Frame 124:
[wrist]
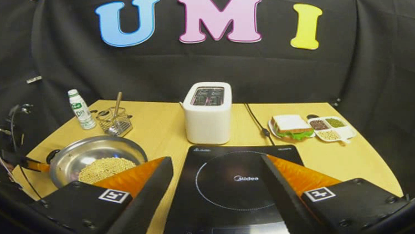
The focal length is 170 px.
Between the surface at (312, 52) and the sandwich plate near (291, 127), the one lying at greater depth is the surface at (312, 52).
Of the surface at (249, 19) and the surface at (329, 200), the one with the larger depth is the surface at (249, 19).
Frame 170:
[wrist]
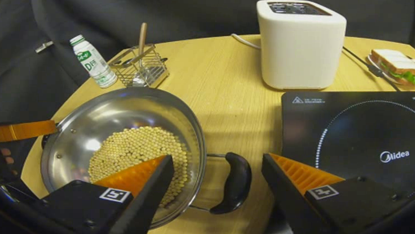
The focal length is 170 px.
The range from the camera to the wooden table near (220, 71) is thirty-seven centimetres.
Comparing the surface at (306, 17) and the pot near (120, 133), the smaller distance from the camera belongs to the surface at (306, 17).
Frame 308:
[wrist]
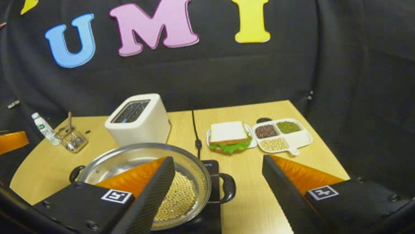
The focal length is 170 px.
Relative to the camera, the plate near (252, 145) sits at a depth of forty-two centimetres.
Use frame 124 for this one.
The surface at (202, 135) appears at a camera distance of forty-five centimetres.
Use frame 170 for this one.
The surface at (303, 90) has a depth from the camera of twenty-five centimetres.
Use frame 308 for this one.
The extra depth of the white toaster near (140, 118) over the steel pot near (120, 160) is seven centimetres.
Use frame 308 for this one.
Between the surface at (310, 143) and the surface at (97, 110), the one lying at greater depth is the surface at (97, 110).
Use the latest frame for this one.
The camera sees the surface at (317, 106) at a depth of seventy-three centimetres.
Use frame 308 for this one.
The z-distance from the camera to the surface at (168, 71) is sixty-seven centimetres.
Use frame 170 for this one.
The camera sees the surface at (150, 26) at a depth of sixty centimetres.
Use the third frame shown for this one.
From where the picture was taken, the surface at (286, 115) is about fifty-four centimetres away.
